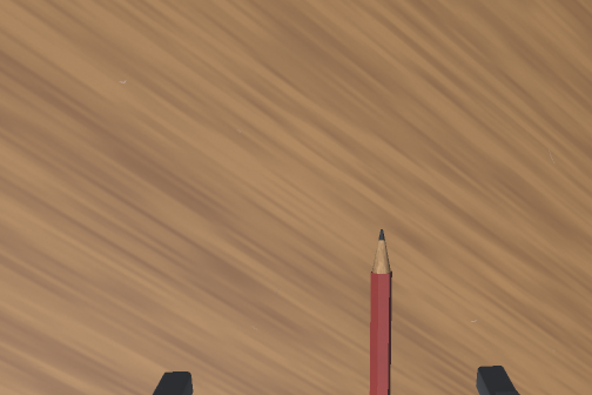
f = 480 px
(1) Looking at this frame, how far are the fingertips from the pencil near (379, 370)?
Solution: 7.6cm
(2) In this image, is the spot at pixel (482, 18) less than 7cm from the tips of the fingers?
Solution: No
(3) What is the two-direction offset between the gripper axis and the spot at pixel (267, 156)?
Solution: Left: 2.8cm, up: 5.1cm
(4) if the hand moves 12cm straight ahead, does it still fall short of the spot at pixel (267, 156)
Solution: No
